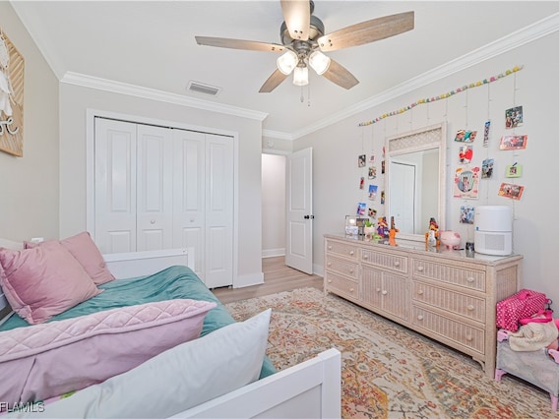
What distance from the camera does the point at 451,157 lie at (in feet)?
7.71

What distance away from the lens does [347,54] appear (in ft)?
7.26

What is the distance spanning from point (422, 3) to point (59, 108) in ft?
10.9

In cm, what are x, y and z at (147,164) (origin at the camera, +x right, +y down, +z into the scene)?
(-154, -52, 311)

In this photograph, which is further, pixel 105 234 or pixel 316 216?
pixel 316 216

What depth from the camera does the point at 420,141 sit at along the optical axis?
2.59 metres

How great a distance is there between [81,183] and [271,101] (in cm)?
231

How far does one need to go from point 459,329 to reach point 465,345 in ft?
0.36

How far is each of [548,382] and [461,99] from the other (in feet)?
7.12

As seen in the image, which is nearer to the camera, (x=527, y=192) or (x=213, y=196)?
(x=527, y=192)

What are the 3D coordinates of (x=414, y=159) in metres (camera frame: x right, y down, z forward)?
(1.44, -0.53, 2.68)

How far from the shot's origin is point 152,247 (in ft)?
10.3

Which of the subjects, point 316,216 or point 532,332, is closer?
point 532,332

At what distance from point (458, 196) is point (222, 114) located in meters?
2.95

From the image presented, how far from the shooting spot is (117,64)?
2.54 metres

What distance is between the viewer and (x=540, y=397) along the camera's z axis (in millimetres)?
1446

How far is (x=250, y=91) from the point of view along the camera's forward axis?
10.0 feet

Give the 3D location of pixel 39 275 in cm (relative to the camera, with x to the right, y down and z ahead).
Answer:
(-121, 34, 137)

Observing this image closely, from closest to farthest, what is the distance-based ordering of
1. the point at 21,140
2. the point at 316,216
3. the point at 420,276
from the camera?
1. the point at 21,140
2. the point at 420,276
3. the point at 316,216

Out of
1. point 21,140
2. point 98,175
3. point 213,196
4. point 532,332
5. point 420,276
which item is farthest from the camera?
point 213,196

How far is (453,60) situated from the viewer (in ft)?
7.39

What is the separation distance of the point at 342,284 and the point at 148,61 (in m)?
3.00

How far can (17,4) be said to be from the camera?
5.70 feet
